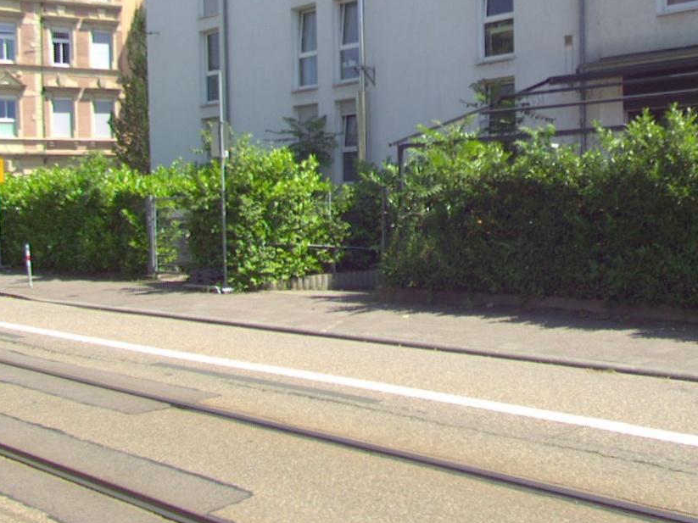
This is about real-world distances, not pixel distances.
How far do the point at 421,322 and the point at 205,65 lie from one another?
56.0 ft

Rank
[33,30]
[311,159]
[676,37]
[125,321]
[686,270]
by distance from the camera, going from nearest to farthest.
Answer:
[686,270] → [125,321] → [676,37] → [311,159] → [33,30]

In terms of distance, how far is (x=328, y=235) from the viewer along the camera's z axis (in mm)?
17639

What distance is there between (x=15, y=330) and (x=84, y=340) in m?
1.72

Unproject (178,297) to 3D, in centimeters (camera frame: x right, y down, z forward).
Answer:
(-325, 65, 1648)

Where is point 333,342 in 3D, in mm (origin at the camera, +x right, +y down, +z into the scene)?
(-186, 991, 10929)

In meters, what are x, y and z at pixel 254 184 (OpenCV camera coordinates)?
(-1.81, -1.46, 16.34)

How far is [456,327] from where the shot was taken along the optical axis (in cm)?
1127

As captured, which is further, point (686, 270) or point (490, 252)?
point (490, 252)

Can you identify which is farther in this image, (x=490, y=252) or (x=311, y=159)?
(x=311, y=159)

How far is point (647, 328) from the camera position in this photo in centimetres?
1040

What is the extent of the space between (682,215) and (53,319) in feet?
31.9

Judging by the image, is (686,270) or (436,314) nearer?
(686,270)

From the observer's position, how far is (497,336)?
10.4 meters

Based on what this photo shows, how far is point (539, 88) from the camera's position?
18.1 meters

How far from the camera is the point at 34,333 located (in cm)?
1188

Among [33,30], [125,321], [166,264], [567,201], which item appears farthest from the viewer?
[33,30]

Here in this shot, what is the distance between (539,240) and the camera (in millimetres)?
11692

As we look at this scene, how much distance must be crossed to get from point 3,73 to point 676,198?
131 feet

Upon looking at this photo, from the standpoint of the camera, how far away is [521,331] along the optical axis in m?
10.7

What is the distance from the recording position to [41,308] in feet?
53.4

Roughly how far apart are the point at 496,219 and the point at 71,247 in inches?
481

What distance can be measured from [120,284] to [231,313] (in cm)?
605
